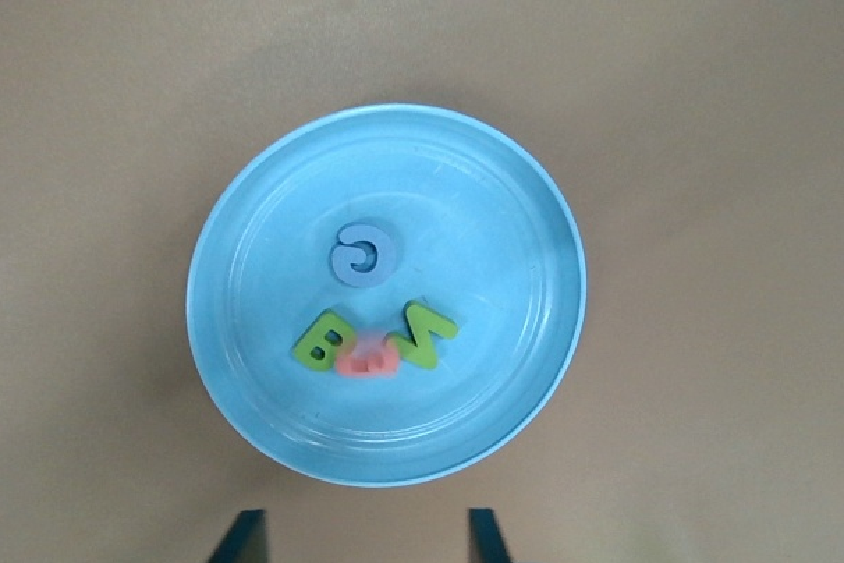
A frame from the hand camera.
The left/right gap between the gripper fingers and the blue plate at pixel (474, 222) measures 0.05 m right.
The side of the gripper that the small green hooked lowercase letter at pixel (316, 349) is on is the left.
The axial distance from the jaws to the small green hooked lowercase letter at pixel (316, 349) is 0.12 m.
